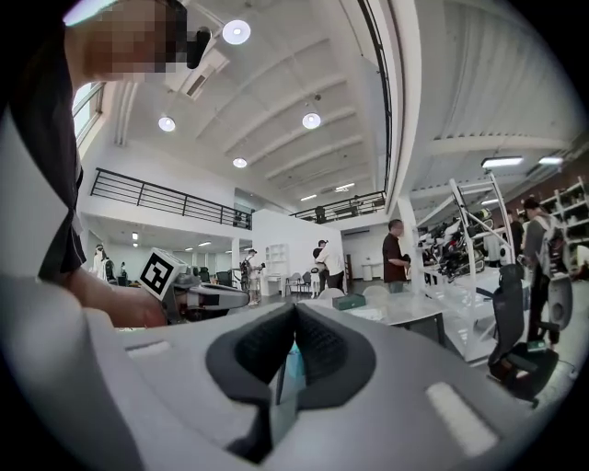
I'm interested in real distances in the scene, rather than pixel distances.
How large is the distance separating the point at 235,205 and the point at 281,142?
12.629 feet

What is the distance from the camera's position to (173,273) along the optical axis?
17.7 centimetres

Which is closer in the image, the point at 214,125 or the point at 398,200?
the point at 398,200

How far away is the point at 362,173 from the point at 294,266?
719.5 cm

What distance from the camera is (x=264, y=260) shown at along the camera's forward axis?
5.76 m

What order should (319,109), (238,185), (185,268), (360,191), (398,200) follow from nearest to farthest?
(185,268)
(398,200)
(319,109)
(238,185)
(360,191)

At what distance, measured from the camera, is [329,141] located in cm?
579.2

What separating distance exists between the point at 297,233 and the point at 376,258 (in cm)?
417.4

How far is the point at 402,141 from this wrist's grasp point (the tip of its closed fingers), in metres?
2.62

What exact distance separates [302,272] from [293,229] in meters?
1.70

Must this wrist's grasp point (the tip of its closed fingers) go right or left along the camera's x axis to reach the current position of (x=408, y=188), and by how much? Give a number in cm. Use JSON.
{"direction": "right", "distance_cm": 241.2}

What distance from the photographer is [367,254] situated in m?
6.37

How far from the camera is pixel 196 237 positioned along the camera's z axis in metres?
5.07

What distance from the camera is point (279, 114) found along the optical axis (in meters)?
4.37

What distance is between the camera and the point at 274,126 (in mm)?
4888

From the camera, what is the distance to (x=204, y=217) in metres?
4.94

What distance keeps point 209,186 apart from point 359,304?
653.1 cm

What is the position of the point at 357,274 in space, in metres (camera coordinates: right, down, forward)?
(3.142, 2.001, 6.436)

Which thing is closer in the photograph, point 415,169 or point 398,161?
point 415,169

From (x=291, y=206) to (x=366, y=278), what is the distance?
6733 millimetres

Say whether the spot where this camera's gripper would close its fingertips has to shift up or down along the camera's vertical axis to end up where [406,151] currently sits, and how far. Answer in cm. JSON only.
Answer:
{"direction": "up", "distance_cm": 131.3}

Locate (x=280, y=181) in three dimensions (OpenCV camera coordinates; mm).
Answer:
(-920, -3395, 8523)

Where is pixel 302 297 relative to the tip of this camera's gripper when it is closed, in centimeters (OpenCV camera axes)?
(26.8, 208.2, 434.0)

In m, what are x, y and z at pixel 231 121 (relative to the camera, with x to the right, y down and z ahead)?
(-2.476, -4.429, 4.270)

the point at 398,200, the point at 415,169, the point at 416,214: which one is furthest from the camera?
the point at 416,214

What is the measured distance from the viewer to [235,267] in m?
5.47
